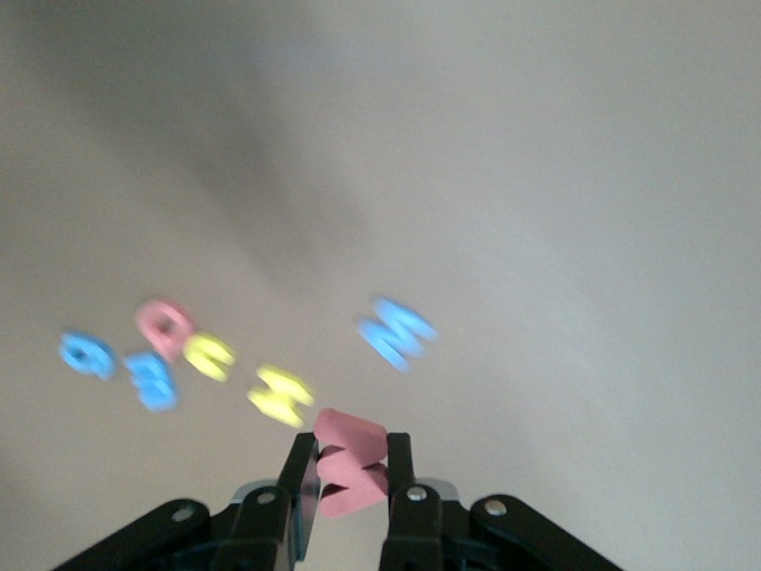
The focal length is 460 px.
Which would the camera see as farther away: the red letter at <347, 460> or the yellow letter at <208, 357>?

the yellow letter

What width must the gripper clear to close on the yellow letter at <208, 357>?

about 3.5 cm

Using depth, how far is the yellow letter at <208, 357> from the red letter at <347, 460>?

about 20.5 cm

